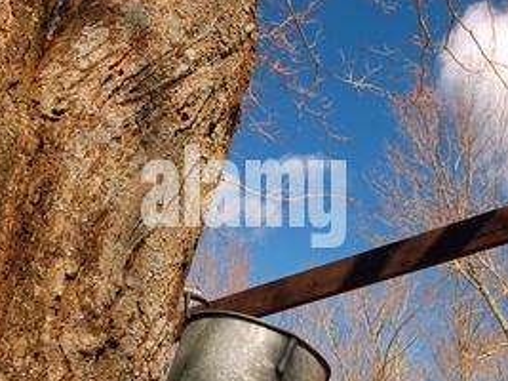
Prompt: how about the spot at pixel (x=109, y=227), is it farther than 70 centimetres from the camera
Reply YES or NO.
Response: YES

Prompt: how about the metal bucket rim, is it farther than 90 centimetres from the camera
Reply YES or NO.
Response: YES

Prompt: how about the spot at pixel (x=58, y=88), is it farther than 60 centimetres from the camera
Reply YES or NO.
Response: YES

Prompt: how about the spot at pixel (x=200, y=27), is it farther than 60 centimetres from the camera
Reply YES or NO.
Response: YES

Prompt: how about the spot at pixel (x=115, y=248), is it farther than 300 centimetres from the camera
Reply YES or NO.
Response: NO

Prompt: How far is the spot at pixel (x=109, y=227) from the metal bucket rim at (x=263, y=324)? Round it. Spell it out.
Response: sixty-five centimetres

